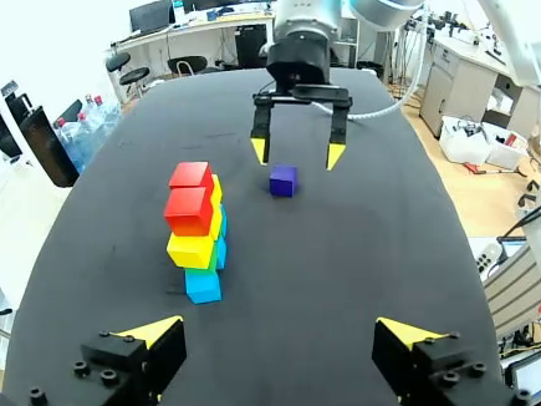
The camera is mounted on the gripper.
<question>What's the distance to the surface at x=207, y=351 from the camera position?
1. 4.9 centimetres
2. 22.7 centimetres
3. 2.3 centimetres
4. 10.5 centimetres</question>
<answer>2</answer>
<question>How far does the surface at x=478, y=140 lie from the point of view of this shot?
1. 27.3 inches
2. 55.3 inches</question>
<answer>2</answer>
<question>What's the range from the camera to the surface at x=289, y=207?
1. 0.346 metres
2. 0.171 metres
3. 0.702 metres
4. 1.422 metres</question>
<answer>1</answer>
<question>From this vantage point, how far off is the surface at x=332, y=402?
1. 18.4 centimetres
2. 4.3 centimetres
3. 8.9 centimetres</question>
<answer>1</answer>
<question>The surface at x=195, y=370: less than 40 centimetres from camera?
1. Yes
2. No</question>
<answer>1</answer>
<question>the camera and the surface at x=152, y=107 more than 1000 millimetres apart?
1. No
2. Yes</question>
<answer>1</answer>
